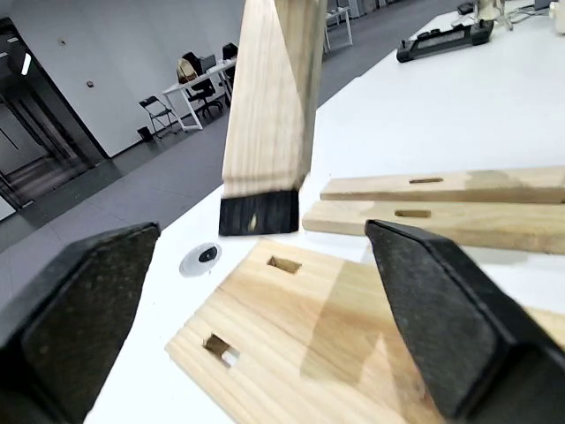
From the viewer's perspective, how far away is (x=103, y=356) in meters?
0.069

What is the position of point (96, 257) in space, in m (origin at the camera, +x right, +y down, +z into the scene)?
(-0.045, 0.009, 0.067)

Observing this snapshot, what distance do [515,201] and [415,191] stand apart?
74 millimetres

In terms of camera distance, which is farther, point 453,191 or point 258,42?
point 453,191

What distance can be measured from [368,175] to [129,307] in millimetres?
324

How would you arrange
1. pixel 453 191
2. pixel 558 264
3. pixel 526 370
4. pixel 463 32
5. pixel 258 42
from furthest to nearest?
1. pixel 463 32
2. pixel 453 191
3. pixel 558 264
4. pixel 258 42
5. pixel 526 370

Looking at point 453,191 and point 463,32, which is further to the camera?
point 463,32

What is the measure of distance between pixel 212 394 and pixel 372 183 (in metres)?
0.247

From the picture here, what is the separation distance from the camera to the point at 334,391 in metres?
0.141

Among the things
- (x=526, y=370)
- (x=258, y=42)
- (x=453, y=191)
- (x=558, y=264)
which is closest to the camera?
(x=526, y=370)

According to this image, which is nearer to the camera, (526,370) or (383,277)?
(526,370)

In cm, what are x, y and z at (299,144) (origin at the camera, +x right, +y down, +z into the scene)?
(0.9, -3.2, 11.2)

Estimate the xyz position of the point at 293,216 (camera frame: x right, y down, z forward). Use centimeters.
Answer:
(0.7, -0.1, 10.9)

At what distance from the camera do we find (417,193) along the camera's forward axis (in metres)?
0.256

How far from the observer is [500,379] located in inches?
2.00

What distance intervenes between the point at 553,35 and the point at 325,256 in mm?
660

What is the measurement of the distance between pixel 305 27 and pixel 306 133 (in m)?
0.048

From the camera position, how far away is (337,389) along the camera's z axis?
141mm

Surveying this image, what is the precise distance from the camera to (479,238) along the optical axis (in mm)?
201

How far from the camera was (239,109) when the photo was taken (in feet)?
0.414

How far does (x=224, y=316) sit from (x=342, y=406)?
0.345ft

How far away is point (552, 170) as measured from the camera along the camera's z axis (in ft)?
0.714

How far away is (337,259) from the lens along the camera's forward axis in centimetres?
21.8
